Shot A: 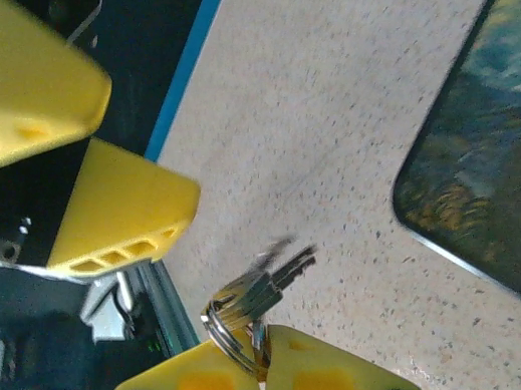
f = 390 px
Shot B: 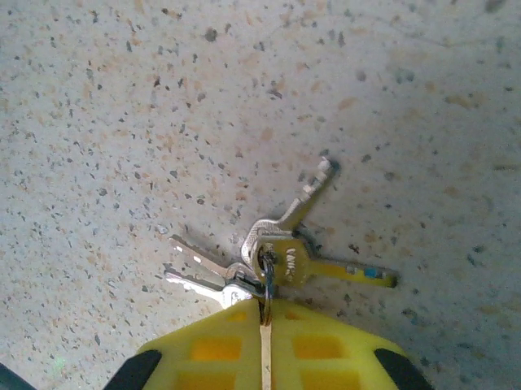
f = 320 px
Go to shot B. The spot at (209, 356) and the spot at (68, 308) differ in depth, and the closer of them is the spot at (209, 356).
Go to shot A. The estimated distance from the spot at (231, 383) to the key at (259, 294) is 22 millimeters.
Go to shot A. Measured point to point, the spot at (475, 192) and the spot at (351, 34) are 220 millimeters apart.
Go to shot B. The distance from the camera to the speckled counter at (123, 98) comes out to 103 millimeters.
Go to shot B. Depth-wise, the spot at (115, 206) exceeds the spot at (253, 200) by 28 millimeters.
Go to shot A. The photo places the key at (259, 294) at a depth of 87 millimeters.
